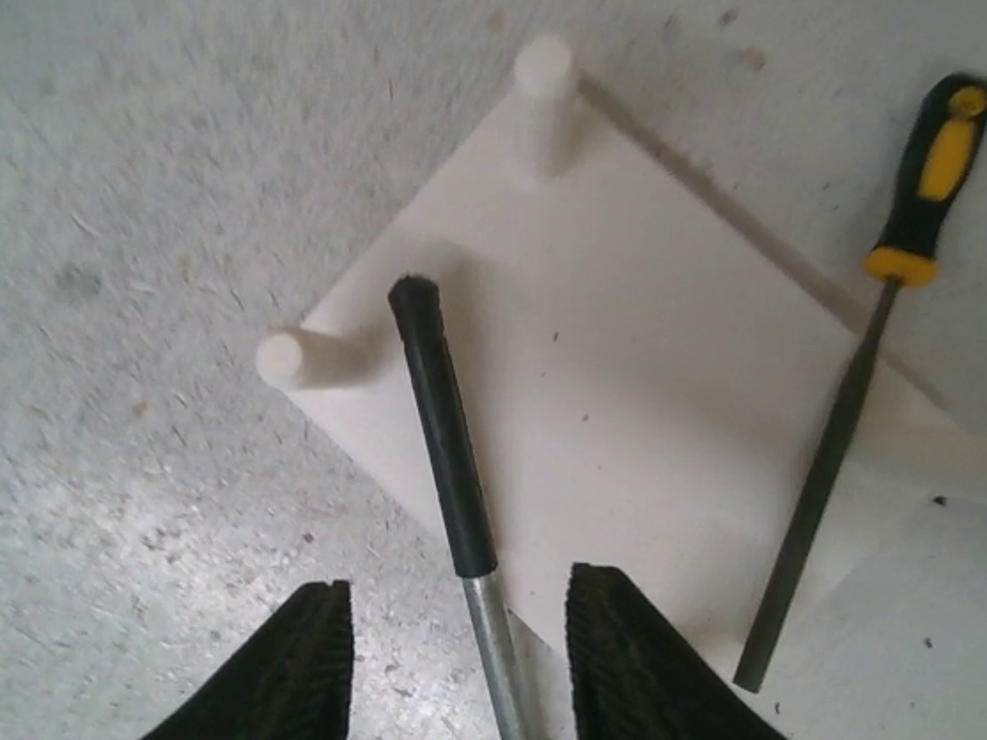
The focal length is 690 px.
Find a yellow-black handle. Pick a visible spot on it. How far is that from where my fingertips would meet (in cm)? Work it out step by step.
Where the fingertips would meet: at (448, 606), depth ≈ 9.6 cm
Yellow-black handle: at (945, 140), depth ≈ 18.4 cm
Forward = object depth - fingertip depth = 18.4 - 9.6 = 8.8 cm
Right of the fingertips ≈ 13.5 cm
Down from the fingertips ≈ -9.5 cm
Distance = sqrt(forward^2 + right^2 + down^2) = sqrt(8.8^2 + 13.5^2 + (-9.5)^2) = 18.7 cm
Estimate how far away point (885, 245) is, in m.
0.185
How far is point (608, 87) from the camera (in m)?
0.206
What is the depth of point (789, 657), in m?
0.200
